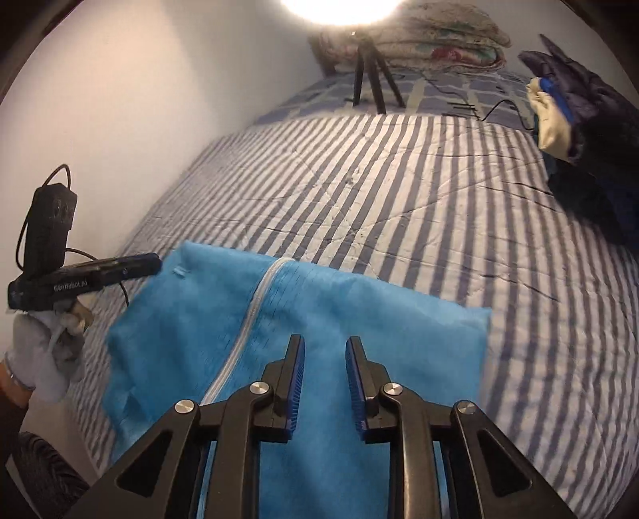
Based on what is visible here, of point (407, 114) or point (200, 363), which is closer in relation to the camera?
point (200, 363)

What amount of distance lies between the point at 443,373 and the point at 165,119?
0.62 m

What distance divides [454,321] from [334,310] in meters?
0.08

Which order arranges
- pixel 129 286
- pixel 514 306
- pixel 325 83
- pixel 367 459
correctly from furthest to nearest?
pixel 325 83, pixel 129 286, pixel 514 306, pixel 367 459

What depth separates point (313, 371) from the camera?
0.14 m

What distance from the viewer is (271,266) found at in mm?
180

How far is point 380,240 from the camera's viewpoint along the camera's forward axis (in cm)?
22.4

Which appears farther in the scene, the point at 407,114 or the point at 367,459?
the point at 407,114

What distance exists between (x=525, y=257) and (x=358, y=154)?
0.825 feet

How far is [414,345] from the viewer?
133 mm

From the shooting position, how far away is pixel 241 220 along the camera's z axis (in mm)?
309

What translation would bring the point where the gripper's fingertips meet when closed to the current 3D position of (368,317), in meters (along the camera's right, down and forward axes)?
(0.028, -0.010, 0.020)

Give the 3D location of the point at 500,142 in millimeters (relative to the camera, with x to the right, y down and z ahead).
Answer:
(265, -198, 250)

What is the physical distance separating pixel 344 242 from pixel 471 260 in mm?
121

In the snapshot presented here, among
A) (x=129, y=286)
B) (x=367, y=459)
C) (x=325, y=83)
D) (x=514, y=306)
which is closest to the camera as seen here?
(x=367, y=459)

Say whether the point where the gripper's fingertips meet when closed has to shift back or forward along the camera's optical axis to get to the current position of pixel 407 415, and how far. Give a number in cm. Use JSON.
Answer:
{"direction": "back", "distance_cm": 6.6}

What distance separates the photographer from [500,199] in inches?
8.04

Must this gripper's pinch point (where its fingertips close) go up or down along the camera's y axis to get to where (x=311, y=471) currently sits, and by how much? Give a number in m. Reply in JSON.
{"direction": "down", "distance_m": 0.072}

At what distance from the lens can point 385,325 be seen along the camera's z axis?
0.14 meters

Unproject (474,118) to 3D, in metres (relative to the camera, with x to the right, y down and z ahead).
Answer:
(0.280, -0.289, 0.315)

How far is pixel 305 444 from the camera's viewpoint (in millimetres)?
115

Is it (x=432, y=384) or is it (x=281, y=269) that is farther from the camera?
(x=281, y=269)

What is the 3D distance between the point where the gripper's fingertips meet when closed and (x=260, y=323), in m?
0.05

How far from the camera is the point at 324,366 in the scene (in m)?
0.14

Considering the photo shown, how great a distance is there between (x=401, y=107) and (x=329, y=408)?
0.52 m

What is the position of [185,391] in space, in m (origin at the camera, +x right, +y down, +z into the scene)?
(-0.100, 0.085, 0.147)

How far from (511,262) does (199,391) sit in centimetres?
27.2
